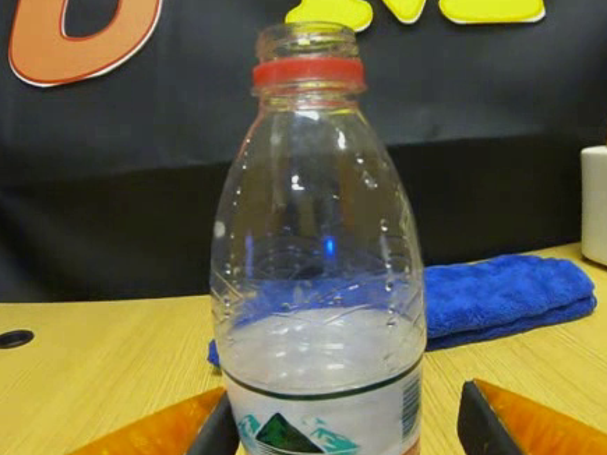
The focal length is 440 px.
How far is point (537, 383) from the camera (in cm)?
25.0
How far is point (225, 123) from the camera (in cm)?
47.3
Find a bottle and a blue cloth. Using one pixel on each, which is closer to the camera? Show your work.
Bottle: pixel (320, 330), depth: about 10.0 cm
Blue cloth: pixel (505, 295), depth: about 33.4 cm
Compare the depths: 10.0 < 33.4
Answer: bottle
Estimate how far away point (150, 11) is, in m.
0.471
